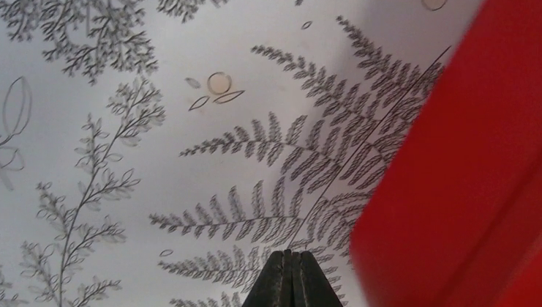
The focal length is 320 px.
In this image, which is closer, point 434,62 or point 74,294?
point 434,62

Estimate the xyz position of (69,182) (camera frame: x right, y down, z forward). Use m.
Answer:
(-0.072, 0.010, 0.115)

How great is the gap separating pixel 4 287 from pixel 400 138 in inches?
6.37

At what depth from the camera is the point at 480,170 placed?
0.087m

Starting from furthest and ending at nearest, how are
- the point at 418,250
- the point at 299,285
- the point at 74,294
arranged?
the point at 74,294 > the point at 418,250 > the point at 299,285

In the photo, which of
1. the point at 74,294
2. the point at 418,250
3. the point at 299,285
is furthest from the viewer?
the point at 74,294

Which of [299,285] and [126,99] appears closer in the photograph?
[299,285]

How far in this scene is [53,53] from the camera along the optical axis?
0.103 metres

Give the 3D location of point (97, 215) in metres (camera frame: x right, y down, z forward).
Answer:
(-0.064, 0.023, 0.119)

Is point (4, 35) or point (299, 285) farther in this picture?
point (4, 35)

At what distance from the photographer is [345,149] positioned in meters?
0.109

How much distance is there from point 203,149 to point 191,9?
45 millimetres

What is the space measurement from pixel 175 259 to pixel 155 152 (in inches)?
1.69

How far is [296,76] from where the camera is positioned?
0.103 metres

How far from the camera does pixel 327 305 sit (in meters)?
0.060

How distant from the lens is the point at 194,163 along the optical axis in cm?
11.2

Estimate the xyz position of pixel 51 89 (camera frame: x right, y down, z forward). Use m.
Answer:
(-0.072, -0.021, 0.106)

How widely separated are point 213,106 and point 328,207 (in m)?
0.054

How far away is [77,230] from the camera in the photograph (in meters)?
0.121

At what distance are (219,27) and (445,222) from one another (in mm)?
91

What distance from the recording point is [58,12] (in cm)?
10.0

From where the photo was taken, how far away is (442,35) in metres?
0.098

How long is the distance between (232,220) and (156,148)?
0.123 feet
